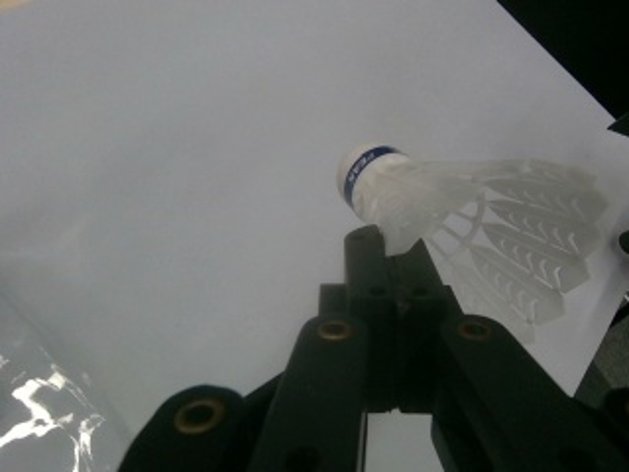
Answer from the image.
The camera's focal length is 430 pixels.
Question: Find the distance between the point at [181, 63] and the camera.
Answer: Its depth is about 33.5 centimeters.

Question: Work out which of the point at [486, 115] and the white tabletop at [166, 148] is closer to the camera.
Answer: The white tabletop at [166, 148], by the look of it.

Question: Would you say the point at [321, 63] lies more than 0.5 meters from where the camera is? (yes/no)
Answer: no

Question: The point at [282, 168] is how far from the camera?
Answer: Looks like 33.0 centimeters.

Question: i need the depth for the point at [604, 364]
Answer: Roughly 122.8 centimeters.

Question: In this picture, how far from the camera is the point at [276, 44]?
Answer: About 36.8 centimeters.

